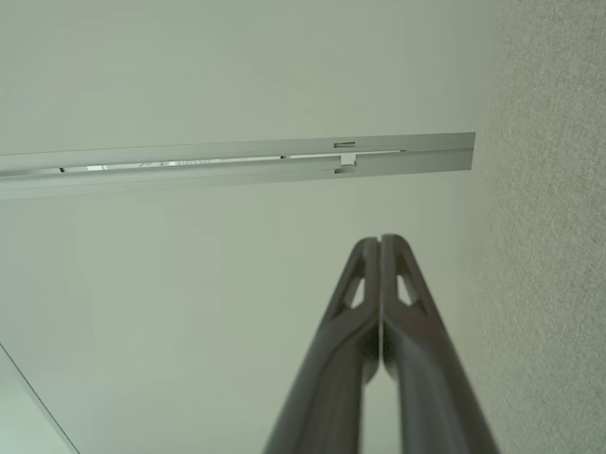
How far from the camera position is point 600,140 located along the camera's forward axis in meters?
0.189

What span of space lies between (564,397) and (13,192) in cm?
85.5

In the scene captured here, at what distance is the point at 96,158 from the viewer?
2.605 feet

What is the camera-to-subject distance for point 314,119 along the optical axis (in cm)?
72.3

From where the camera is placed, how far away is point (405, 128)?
28.20 inches

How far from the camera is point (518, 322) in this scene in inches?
11.50

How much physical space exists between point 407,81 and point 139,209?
52.6cm

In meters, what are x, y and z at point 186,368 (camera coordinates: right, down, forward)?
(-0.267, 0.332, 1.090)

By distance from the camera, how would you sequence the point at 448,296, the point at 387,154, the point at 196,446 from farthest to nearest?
1. the point at 196,446
2. the point at 448,296
3. the point at 387,154

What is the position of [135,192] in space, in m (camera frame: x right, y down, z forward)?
(-0.292, -0.061, 0.832)

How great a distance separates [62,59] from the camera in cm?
71.2

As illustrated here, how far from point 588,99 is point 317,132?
558 mm

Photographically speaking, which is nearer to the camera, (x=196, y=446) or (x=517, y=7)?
(x=517, y=7)

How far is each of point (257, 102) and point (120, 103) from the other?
21.7 cm

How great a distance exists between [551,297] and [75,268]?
2.954ft

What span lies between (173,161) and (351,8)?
390 millimetres

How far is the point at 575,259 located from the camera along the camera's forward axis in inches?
8.45

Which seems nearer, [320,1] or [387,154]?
[320,1]

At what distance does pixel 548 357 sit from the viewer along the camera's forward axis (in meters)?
0.249

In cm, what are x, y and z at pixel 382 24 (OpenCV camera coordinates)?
(11.5, -29.2, 62.7)

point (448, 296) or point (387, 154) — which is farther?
point (448, 296)

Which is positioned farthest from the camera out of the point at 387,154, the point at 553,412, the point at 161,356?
the point at 161,356

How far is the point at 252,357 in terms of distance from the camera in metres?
1.062
